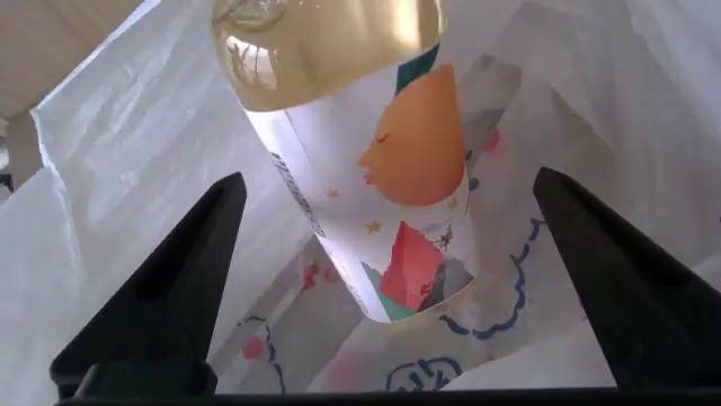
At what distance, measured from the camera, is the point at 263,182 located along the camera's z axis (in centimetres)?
20.6

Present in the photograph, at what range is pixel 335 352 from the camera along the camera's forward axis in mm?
170

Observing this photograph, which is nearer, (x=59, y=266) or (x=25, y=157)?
(x=59, y=266)

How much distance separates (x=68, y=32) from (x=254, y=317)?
0.37 m

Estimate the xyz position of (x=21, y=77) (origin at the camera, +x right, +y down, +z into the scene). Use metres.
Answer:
(-0.339, -0.123, 0.364)

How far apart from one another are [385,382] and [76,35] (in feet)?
1.43

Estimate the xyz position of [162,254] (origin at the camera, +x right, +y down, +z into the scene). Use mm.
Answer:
(-45, 12, 84)

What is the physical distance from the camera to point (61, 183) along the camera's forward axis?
0.557 feet

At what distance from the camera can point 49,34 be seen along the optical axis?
353 millimetres

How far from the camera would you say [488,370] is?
0.523ft

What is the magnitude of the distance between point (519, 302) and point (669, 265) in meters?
0.10

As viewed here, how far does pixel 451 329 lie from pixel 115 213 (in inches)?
6.78

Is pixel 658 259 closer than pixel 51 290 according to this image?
Yes

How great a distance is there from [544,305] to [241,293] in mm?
151

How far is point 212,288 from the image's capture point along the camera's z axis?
0.09 m

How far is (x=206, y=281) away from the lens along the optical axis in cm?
9.0

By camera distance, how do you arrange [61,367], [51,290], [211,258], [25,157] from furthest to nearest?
[25,157], [51,290], [211,258], [61,367]

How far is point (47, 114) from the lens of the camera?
0.15 m

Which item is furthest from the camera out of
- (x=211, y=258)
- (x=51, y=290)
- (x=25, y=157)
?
(x=25, y=157)

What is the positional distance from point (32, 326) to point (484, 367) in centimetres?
20.0

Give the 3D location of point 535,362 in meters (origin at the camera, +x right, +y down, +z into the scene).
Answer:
(0.075, 0.070, 0.157)

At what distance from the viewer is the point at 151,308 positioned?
73 millimetres
